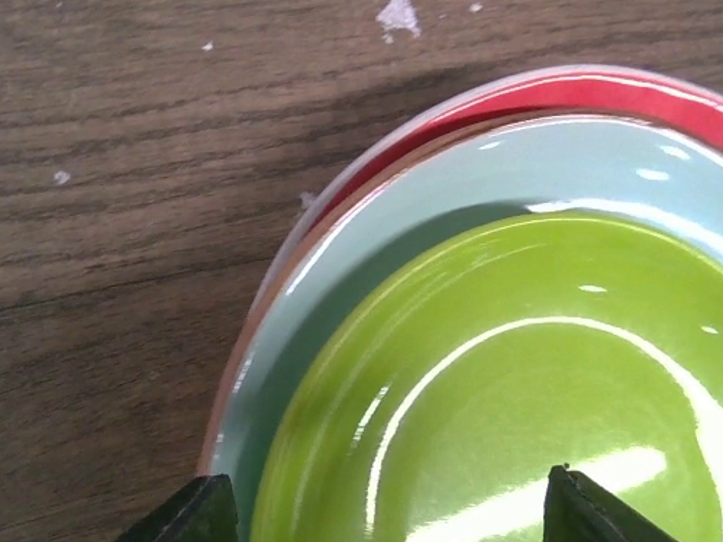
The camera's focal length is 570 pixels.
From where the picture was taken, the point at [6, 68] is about 16.5 centimeters away.
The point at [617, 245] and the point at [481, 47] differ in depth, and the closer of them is the point at [617, 245].
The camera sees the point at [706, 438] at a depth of 14.5 centimeters.
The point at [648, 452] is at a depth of 14.4 centimeters.
